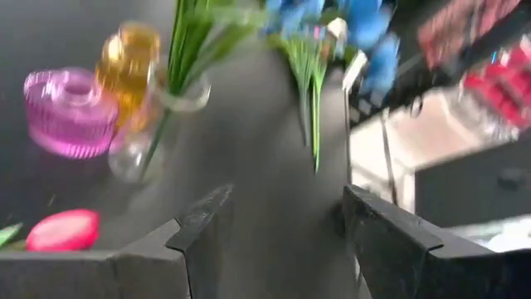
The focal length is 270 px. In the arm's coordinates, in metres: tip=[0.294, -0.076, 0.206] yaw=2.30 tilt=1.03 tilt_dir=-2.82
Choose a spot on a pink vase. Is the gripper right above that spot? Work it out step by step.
Pink vase: at (67, 112)
Going straight down, the gripper lands at: (156, 268)
Offset right in the picture ≈ -0.111 m
Offset up in the picture ≈ 0.102 m
Picture right, in the arm's axes = (cos(yaw), sin(yaw)) = (cos(2.30), sin(2.30)) = (-0.666, 0.746)
Picture up, in the arm's axes = (-sin(yaw), cos(yaw)) = (-0.746, -0.666)
Move = offset right · picture right + offset up · picture up = -0.111 · (-0.666, 0.746) + 0.102 · (-0.746, -0.666) = (-0.002, -0.151) m
Goal = tip + move = (0.294, -0.076) + (-0.002, -0.151) = (0.292, -0.227) m
Distance to move = √((-0.002)² + (-0.151)²) = 0.151 m
Lined up (within 0.02 m)? 0.151 ≥ 0.02, so no
